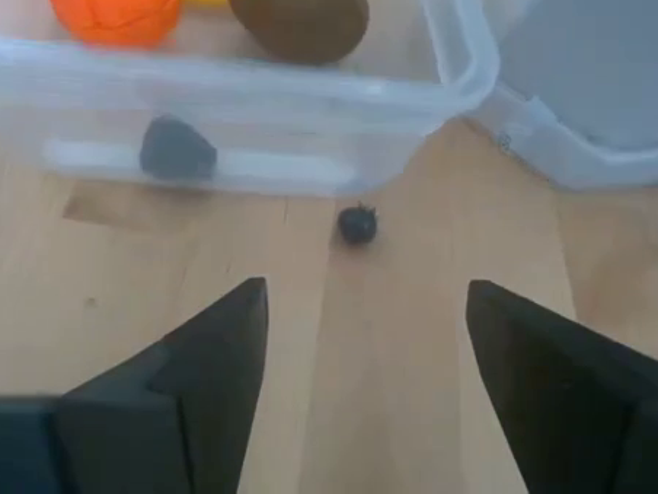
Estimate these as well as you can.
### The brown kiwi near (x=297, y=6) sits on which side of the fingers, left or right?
Left.

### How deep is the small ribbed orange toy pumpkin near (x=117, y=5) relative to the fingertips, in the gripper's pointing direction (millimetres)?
99 mm.

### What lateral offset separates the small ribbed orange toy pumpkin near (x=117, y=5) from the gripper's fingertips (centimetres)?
Left 8.6 cm.

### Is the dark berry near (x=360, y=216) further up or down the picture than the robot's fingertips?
Up.

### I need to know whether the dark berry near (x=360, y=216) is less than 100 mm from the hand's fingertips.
Yep.

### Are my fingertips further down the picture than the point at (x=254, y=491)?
Nope.

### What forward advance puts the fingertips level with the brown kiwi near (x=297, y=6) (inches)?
4.3 in.

